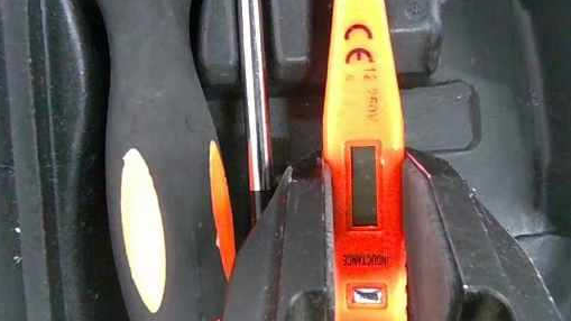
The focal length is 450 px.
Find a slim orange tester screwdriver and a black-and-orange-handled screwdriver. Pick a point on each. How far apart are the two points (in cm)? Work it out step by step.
Slim orange tester screwdriver: at (357, 74), depth ~ 9.0 cm
Black-and-orange-handled screwdriver: at (158, 196), depth ~ 8.6 cm
Offset in the image plane ~ 4.6 cm
Depth offset = 9.0 - 8.6 = 0.4 cm
Total distance = sqrt(offset in the image plane**2 + depth offset**2) = sqrt(4.6**2 + 0.4**2) = 4.6 cm
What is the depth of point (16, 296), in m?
0.08
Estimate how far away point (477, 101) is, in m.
0.12
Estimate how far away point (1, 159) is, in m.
0.08
